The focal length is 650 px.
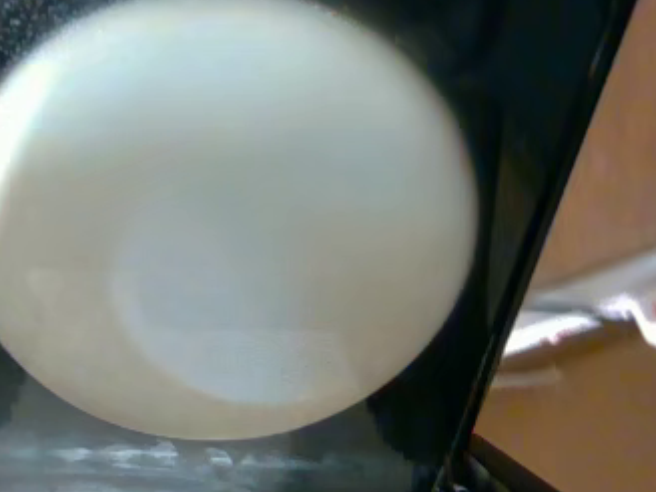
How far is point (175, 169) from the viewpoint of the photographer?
0.214 ft

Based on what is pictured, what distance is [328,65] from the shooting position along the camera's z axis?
0.064 metres

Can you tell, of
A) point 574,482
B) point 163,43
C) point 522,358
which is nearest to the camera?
point 163,43

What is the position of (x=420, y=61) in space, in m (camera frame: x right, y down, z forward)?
(0.009, -0.018, 0.066)

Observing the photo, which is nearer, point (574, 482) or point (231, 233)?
point (231, 233)

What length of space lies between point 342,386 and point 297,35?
42 millimetres

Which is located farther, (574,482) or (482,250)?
(574,482)

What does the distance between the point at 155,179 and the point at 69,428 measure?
37 millimetres

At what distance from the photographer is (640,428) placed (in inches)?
33.07

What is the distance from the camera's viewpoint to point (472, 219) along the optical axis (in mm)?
75

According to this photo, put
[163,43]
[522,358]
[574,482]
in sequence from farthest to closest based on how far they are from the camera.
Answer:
[574,482] → [522,358] → [163,43]

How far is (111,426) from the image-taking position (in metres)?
0.080

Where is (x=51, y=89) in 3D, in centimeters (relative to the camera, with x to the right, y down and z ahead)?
(-2.7, -1.5, 5.9)

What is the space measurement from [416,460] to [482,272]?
30mm

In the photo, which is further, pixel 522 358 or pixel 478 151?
pixel 522 358

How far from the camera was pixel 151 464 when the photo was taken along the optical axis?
84 millimetres

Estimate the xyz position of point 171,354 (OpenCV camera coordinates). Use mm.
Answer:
(-18, 13, 75)

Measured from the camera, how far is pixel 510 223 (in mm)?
76

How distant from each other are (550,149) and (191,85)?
0.038 meters

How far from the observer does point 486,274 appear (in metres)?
0.078

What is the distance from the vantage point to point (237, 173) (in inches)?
2.62

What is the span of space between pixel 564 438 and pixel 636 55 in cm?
70.2
